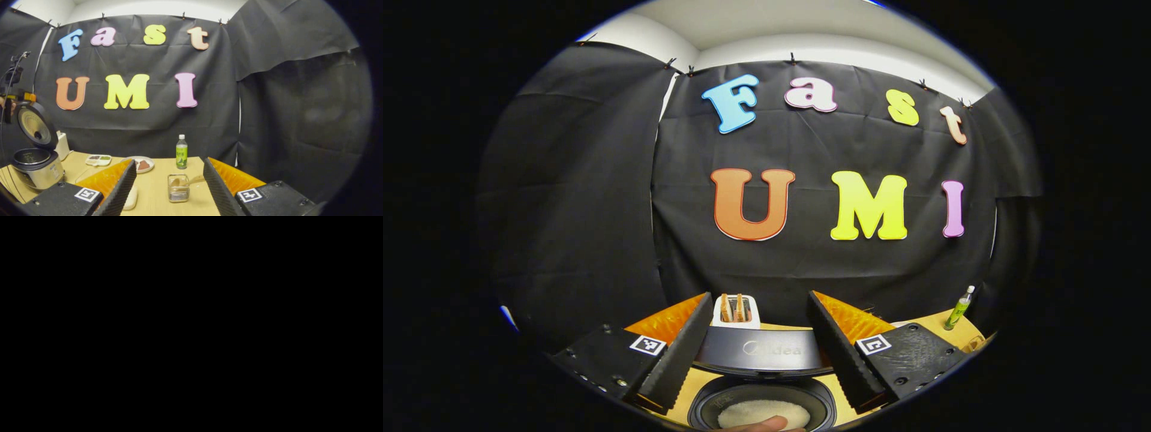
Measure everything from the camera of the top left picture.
The range from the camera to the chopstick holder seen at (178, 189) is 39.5 cm.
The distance separating the chopstick holder seen at (178, 189) and the spot at pixel (215, 70) is roughly 101.4 cm.
The camera sees the green bottle seen at (181, 151) at a depth of 68.9 cm.
Looking at the spot at pixel (215, 70) and the spot at pixel (284, 82), what sits nearer the lens is the spot at pixel (284, 82).
The distance of the spot at pixel (159, 8) from the green bottle seen at (181, 151) is about 142.5 cm.
The z-distance from the camera to the spot at pixel (111, 62) is 88.0 cm.
